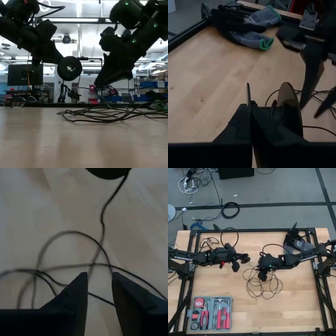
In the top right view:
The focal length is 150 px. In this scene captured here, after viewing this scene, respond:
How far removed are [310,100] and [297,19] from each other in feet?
1.23

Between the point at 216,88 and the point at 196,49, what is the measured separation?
15.6 cm

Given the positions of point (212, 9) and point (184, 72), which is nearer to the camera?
point (184, 72)

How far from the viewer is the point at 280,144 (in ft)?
0.19

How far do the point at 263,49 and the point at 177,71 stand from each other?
0.754 ft

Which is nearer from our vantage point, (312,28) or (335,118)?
(335,118)

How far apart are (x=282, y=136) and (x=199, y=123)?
21.4 centimetres

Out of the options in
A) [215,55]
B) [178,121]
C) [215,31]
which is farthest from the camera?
[215,31]

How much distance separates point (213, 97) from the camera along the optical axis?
0.29 metres

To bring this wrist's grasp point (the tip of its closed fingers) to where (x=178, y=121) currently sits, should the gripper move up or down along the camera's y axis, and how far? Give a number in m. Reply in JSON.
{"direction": "down", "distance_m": 0.043}

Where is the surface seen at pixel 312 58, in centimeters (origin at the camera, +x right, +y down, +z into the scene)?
(7.7, -3.3, 20.3)

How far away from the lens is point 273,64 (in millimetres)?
396

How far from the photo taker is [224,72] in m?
0.35

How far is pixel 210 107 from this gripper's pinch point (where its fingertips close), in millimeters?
183

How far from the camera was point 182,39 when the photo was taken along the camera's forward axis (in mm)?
404

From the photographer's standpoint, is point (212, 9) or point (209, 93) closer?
point (209, 93)

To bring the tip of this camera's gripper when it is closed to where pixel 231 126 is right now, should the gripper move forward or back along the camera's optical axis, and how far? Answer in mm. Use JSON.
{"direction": "back", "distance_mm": 39}

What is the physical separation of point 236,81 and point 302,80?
15.8 cm

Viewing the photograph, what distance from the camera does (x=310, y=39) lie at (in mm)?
210

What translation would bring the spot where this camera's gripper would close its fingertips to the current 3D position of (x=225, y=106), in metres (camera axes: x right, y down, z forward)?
(-0.050, 0.022, 0.172)

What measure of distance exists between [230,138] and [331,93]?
0.17 meters

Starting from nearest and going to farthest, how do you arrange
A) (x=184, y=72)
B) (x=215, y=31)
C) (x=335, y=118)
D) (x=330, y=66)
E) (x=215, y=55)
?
(x=335, y=118), (x=184, y=72), (x=215, y=55), (x=330, y=66), (x=215, y=31)

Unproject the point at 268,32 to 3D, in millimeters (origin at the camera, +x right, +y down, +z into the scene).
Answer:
(53, -173, 516)

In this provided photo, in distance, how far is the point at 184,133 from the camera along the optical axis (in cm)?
23.2

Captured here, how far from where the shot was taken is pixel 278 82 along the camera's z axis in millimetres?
351

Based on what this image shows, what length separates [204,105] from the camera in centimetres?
27.5

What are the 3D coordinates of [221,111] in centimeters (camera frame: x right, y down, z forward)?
(-5.5, 5.1, 27.2)
